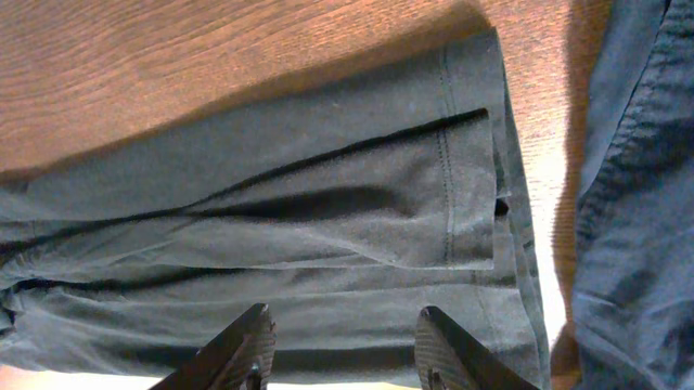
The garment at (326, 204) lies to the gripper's left.
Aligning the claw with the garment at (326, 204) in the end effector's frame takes 0.4 inches to the left and 0.9 inches down.
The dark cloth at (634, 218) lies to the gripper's right.
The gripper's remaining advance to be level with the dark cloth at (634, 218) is 2.5 inches.
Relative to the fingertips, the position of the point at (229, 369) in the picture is lower.
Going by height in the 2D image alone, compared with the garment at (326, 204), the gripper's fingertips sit lower.
